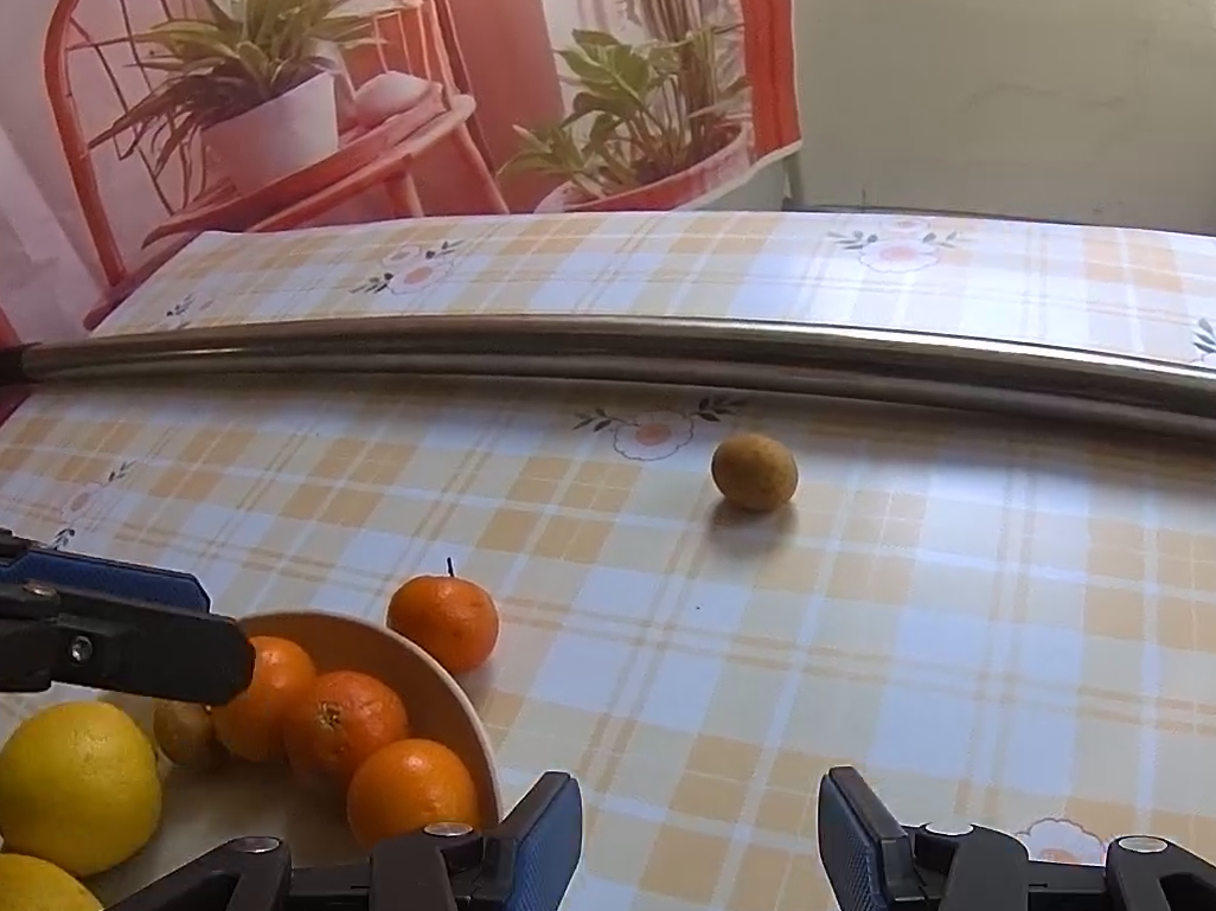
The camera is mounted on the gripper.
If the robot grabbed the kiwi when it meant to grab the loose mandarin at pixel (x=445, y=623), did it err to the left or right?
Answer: Right
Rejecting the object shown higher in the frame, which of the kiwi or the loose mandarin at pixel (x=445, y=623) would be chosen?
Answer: The loose mandarin
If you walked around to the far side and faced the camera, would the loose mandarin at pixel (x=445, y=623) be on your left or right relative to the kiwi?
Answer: Right
